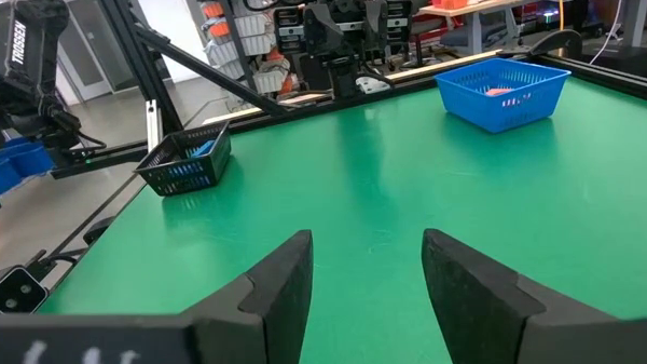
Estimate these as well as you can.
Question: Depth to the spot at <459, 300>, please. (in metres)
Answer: ~0.079m

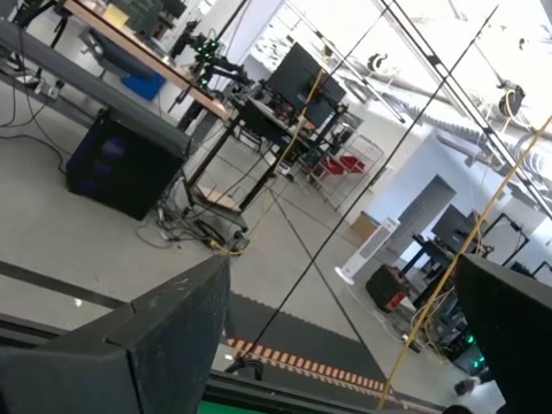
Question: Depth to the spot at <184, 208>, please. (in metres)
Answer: ~2.639m

